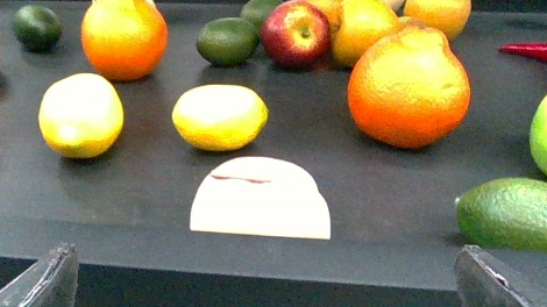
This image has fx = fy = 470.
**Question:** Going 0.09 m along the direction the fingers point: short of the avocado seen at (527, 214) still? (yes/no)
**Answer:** yes

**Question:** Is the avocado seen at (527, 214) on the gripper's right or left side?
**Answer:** Right, I think.

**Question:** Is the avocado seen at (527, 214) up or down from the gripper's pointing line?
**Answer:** It's down in the gripper's frame.

